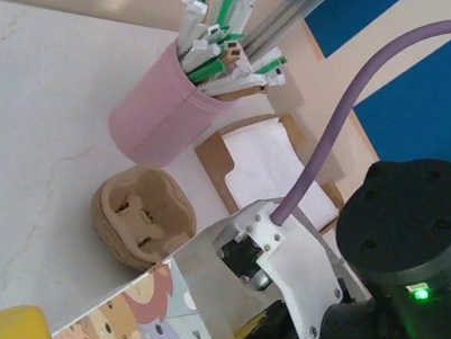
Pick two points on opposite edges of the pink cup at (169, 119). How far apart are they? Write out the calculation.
True span ≈ 9.9 cm
Opposite edges: (136, 85), (193, 143)
Span in pixels = √((193 - 136)² + (143 - 85)²) = 81 px
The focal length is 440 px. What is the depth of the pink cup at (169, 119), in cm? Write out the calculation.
Depth = focal length · true span / span in pixels = 440 · 9.9 / 81 = 53.8 cm
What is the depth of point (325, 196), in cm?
78.4
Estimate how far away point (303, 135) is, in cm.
80.5
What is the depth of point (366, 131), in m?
0.81
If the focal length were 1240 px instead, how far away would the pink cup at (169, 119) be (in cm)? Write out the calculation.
Depth = focal length · true span / span in pixels = 1240 · 9.9 / 81 = 151.6 cm
